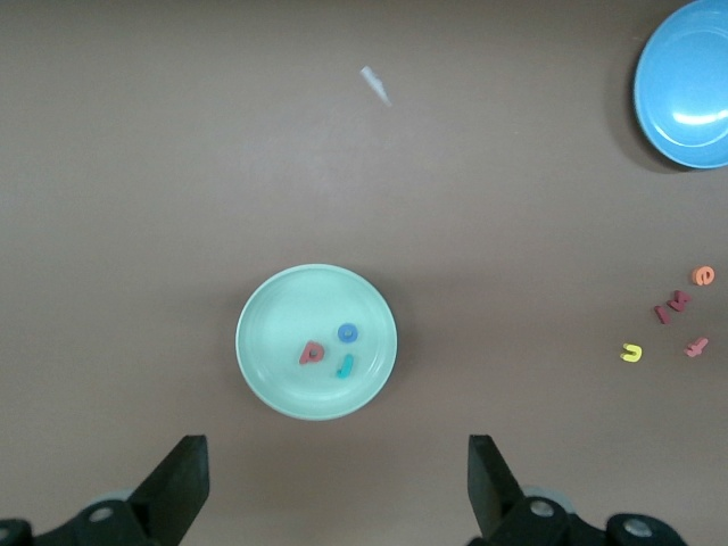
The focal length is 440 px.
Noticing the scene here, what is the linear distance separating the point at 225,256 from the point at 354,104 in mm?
243

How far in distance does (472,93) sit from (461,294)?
24.9 cm

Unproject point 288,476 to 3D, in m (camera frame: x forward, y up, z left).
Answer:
(0.596, -0.269, 0.108)

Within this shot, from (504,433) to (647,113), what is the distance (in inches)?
18.01

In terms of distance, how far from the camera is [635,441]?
0.626 meters

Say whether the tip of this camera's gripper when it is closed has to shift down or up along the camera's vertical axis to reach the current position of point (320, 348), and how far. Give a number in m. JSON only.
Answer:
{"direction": "down", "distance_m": 0.028}

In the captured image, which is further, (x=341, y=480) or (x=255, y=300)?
(x=341, y=480)

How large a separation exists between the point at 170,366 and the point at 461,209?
42.2cm

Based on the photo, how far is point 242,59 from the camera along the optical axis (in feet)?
1.680

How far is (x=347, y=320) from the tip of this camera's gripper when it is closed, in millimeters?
400

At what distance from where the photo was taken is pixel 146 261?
0.540 m

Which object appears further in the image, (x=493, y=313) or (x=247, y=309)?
(x=493, y=313)

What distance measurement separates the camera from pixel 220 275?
21.61 inches

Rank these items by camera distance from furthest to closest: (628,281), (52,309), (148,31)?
(628,281), (52,309), (148,31)

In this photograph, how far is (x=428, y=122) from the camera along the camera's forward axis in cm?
53.8

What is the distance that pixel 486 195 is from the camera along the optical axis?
0.557m

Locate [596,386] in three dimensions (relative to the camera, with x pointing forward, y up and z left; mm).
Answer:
(608, -150, -318)

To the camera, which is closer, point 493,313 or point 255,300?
point 255,300

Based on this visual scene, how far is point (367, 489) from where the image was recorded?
0.607 metres

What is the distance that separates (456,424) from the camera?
1.974 ft

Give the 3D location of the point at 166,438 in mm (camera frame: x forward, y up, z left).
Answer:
(576, -211, 264)

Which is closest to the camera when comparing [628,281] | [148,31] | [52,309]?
[148,31]

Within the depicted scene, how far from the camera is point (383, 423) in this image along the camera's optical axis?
23.39 inches

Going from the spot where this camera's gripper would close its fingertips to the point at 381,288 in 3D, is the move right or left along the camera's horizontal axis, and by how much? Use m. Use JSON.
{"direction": "right", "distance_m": 0.028}

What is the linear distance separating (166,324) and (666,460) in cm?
72.1

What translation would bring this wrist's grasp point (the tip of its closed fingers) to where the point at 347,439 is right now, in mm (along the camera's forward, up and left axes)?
(430, -156, 17)

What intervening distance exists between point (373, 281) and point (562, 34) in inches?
15.00
